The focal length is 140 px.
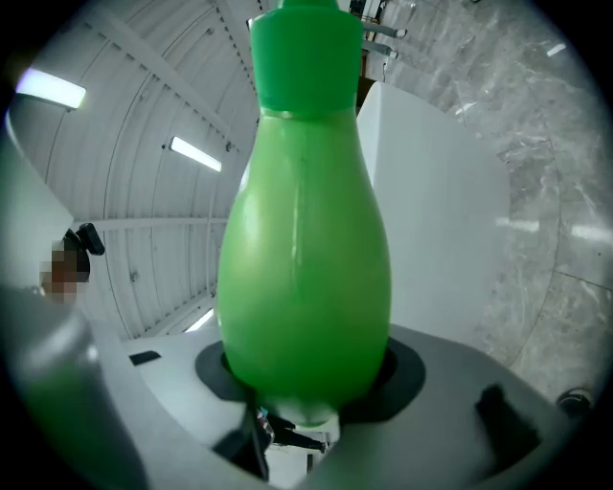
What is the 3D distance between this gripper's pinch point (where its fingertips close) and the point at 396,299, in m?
0.27

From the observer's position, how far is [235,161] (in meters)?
3.27

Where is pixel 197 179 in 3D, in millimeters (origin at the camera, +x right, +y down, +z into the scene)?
(-2130, -1243, 2217)

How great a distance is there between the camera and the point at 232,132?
2708mm

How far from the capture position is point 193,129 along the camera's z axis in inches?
66.21

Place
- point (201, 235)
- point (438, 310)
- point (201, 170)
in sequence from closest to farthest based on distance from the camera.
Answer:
point (438, 310), point (201, 170), point (201, 235)

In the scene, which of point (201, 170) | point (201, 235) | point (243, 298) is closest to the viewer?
point (243, 298)

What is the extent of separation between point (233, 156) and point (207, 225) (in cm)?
187.5

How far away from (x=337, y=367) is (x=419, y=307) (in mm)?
356

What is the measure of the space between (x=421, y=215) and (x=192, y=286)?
366.4 centimetres

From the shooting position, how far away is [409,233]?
25.4cm

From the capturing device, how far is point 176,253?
2040 mm

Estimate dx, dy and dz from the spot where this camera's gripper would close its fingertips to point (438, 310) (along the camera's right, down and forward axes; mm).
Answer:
(341, 119, 176)

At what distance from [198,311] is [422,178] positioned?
388.3 centimetres

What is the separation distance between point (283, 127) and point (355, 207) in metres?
0.04

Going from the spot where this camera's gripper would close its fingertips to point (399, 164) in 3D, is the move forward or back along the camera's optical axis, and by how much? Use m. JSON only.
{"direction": "forward", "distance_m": 0.128}

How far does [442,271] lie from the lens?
26.6 centimetres

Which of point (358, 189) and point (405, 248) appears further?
point (405, 248)

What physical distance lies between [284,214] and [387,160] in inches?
11.28

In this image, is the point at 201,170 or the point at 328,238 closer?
the point at 328,238

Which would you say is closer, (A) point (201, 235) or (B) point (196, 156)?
(B) point (196, 156)

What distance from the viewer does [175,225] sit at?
1937 mm

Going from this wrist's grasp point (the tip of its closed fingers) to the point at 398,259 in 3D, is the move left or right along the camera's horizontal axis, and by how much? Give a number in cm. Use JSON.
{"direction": "right", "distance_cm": 18.6}

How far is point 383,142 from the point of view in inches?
9.01

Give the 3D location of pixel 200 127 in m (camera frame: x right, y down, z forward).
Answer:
(-1.958, -2.105, 1.800)

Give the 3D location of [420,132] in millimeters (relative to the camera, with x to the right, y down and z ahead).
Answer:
(243, -245, 220)

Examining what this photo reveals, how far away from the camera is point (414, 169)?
23.5 cm
